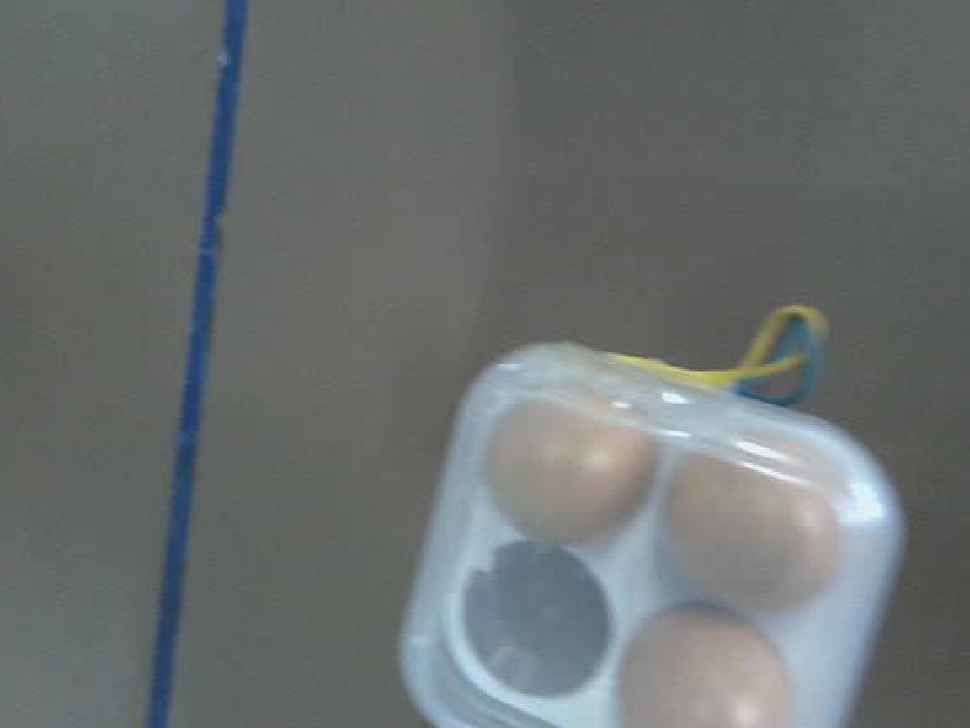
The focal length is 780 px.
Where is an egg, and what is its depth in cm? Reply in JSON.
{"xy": [704, 683], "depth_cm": 18.8}
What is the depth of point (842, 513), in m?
0.182
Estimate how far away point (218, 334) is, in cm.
29.3
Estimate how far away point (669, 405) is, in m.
0.204
